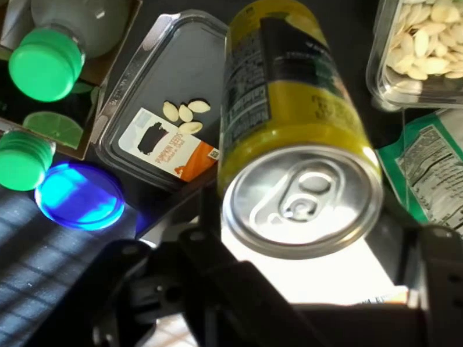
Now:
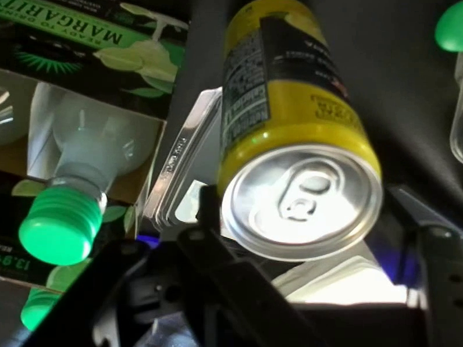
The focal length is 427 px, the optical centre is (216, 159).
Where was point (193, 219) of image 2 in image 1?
[135, 148]
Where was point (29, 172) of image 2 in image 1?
[1, 42]
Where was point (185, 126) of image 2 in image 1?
[141, 46]
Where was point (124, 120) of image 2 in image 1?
out of view
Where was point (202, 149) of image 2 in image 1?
[154, 74]
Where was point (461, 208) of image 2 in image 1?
hidden
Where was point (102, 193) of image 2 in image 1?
[81, 51]
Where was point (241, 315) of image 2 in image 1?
on the gripper
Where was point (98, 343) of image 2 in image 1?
on the gripper
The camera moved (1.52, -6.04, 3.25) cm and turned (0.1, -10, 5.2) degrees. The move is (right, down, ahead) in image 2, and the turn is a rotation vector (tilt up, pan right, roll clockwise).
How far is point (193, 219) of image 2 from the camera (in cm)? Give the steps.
Match in image 1: (135, 148)
Lens distortion: small
Corrected for the turn = (135, 148) rotated by (-0.1, 10, -5.2) degrees = (210, 153)
Parallax in y = 153 - 219 = -66 px
Pixels from centre = 153 - 159 = -6 px
Depth = (focal length * move down - pixels from centre * move ahead) / parallax = (427 * (-6.04) - (-6) * 3.25) / (-66) = (-2579.08 - (-19.5)) / (-66) = -2559.58 / (-66) = 38.8 cm
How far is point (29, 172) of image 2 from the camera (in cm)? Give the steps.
Match in image 1: (1, 42)
Lens distortion: small
Corrected for the turn = (1, 42) rotated by (-0.1, 10, -5.2) degrees = (79, 66)
Parallax in y = 66 - 172 = -106 px
Pixels from centre = 66 - 159 = -93 px
Depth = (focal length * move down - pixels from centre * move ahead) / parallax = (427 * (-6.04) - (-93) * 3.25) / (-106) = (-2579.08 - (-302.25)) / (-106) = -2276.83 / (-106) = 21.5 cm
